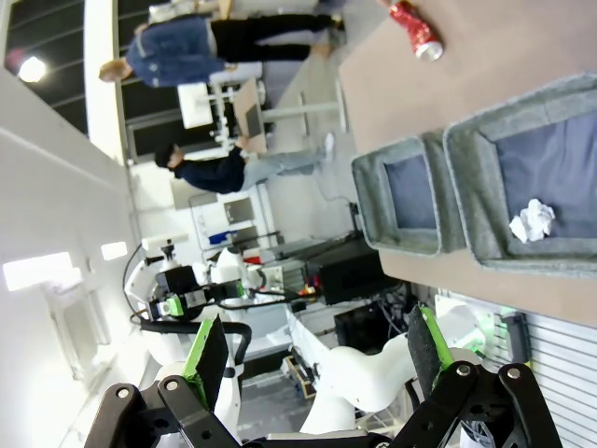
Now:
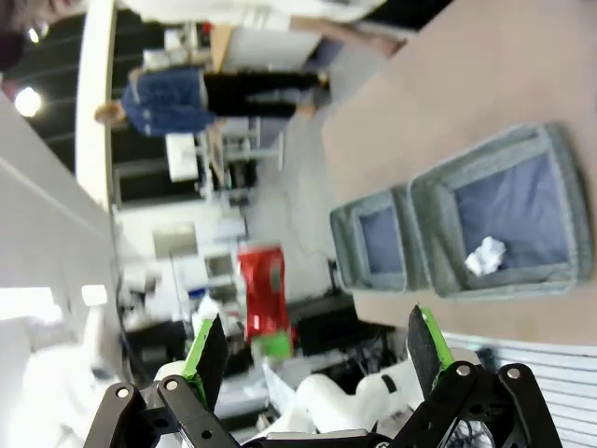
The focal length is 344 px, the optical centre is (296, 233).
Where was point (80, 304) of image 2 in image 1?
[100, 261]
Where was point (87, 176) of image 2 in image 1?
[99, 134]
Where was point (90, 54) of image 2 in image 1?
[93, 14]
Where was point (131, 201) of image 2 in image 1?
[146, 154]
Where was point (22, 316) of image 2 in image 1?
[40, 282]
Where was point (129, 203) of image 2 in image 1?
[145, 156]
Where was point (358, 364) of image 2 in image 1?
[381, 308]
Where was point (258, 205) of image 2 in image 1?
[277, 150]
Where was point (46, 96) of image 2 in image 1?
[51, 62]
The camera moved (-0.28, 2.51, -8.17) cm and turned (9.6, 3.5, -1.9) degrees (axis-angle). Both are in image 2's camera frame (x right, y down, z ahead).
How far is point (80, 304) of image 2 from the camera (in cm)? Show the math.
In image 1: (100, 261)
Lens distortion: too large to triangulate
Depth by eye ~ 323.2 cm
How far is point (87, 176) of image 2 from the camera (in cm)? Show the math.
In image 1: (99, 134)
Lens distortion: too large to triangulate
Depth by eye ~ 543.7 cm
